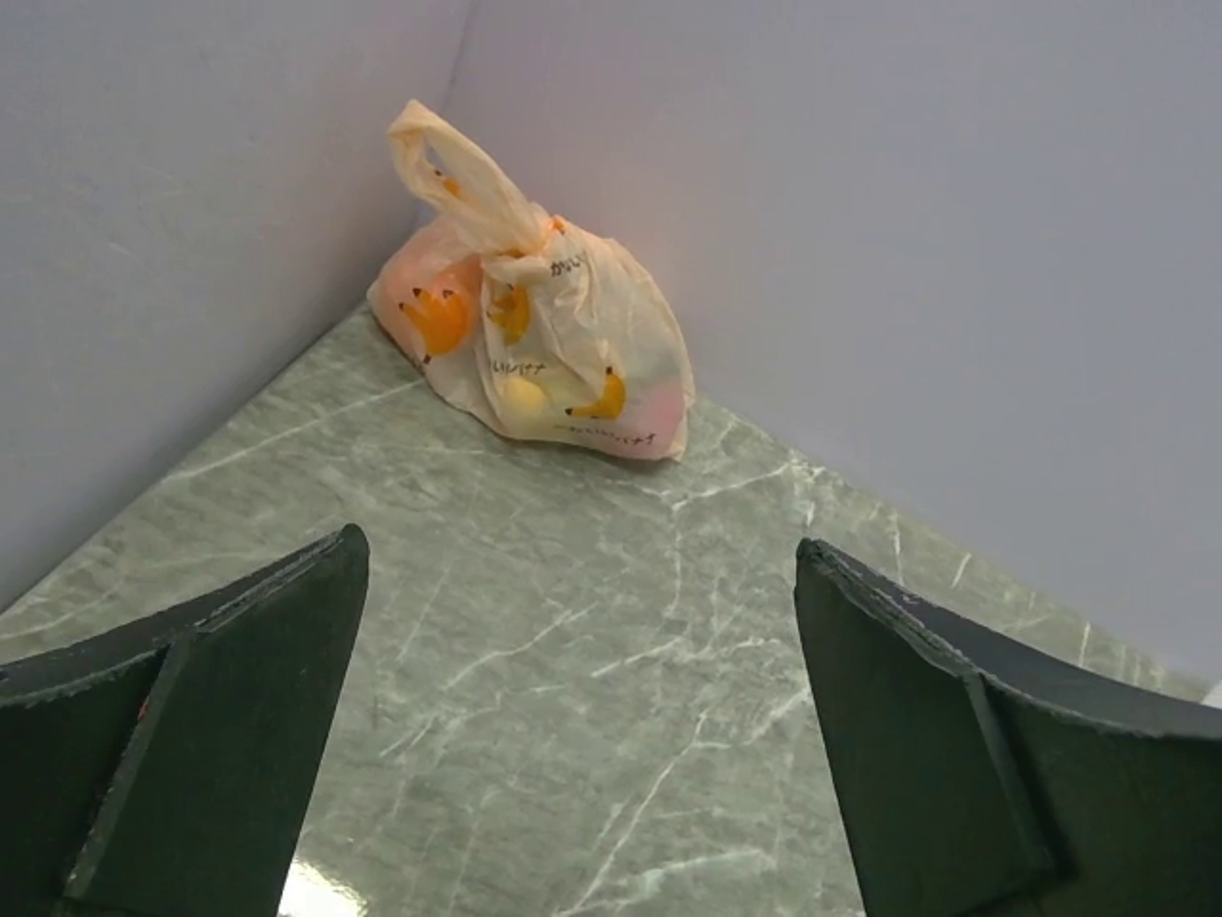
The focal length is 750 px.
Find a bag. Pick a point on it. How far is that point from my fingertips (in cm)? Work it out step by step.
Where the fingertips would meet: at (578, 552), depth ≈ 14.9 cm
Bag: at (531, 323), depth ≈ 54.8 cm
Forward = object depth − fingertip depth = 54.8 − 14.9 = 39.9 cm
Right of the fingertips ≈ -5.0 cm
Down from the fingertips ≈ -12.0 cm
Straight-line distance = √(forward² + right² + down²) = √(39.9² + (-5.0)² + (-12.0)²) = 42.0 cm
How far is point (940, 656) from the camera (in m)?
0.088
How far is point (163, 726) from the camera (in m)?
0.083
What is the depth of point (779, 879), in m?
0.477
